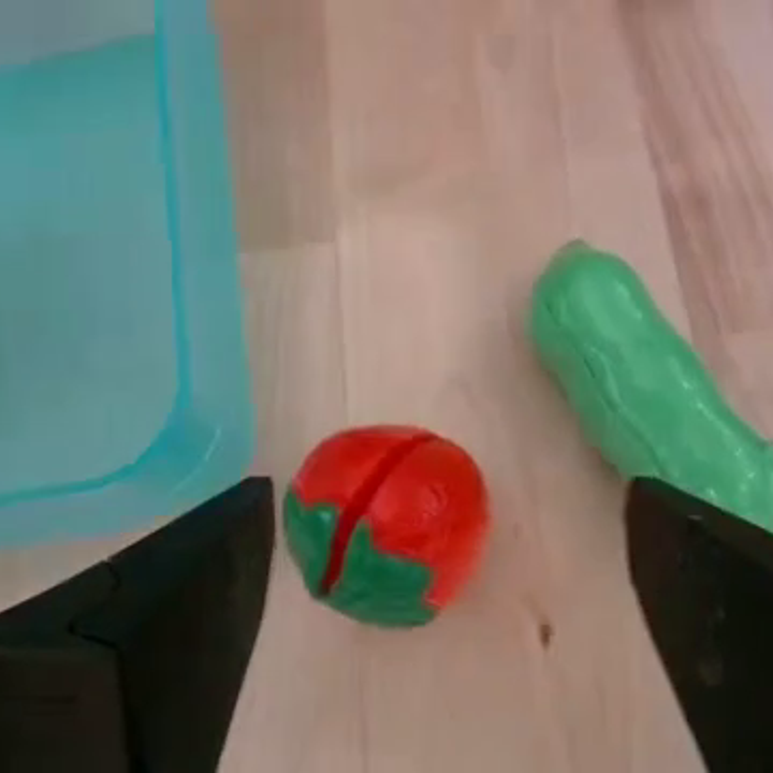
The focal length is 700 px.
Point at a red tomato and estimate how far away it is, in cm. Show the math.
Position in the image: (383, 522)
Opposite edges: (386, 426), (386, 625)
Span in pixels = 625 - 426 = 199 px
Physical span ≈ 4.1 cm
Depth = focal length × physical span / span in pixels = 700 × 4.1 / 199 = 14.4 cm
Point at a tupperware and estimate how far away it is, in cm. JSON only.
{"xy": [190, 323], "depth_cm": 20.1}
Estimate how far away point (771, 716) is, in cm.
7.1
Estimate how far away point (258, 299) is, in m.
0.20
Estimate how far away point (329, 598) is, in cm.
14.2
